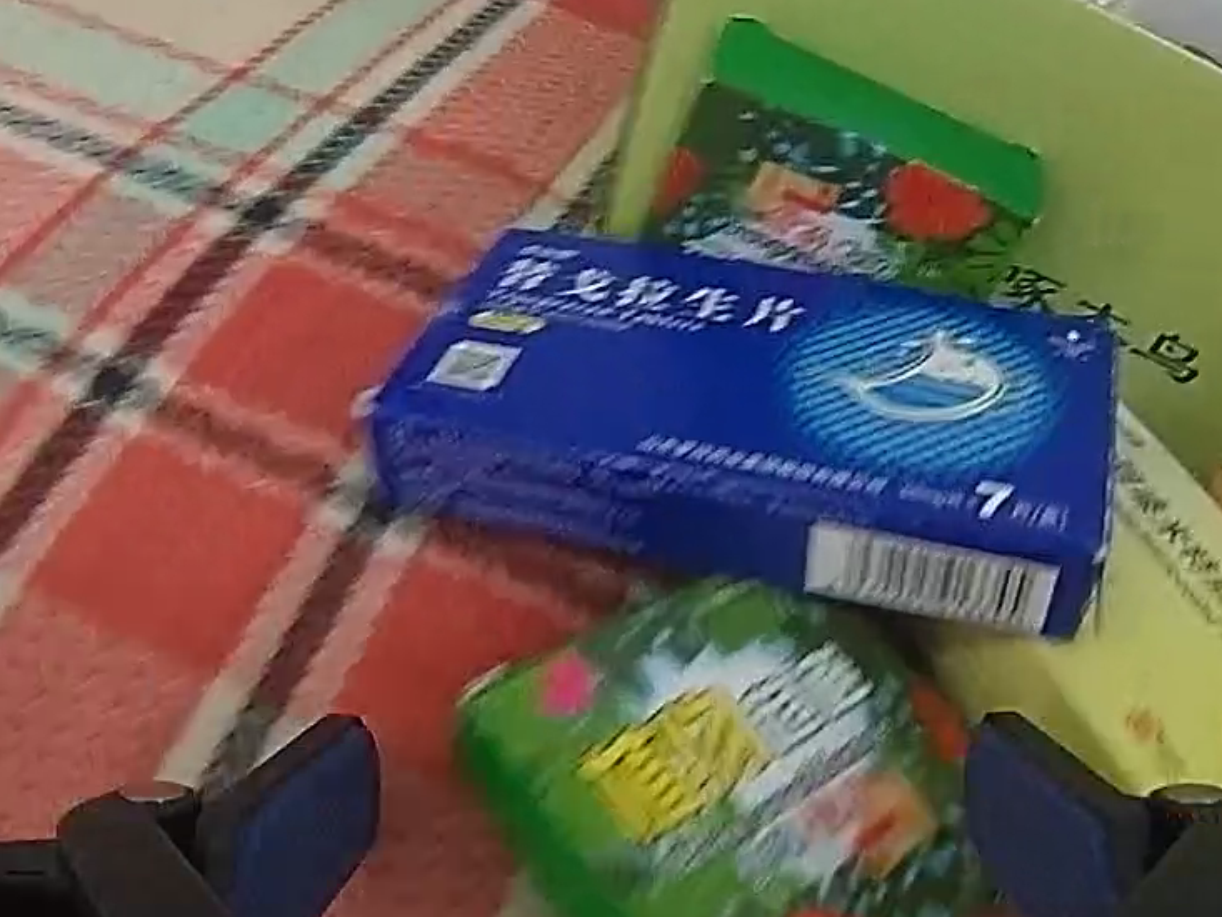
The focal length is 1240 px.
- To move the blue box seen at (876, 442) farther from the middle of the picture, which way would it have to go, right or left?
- Right
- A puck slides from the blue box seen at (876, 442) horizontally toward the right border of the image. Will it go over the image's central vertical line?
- No
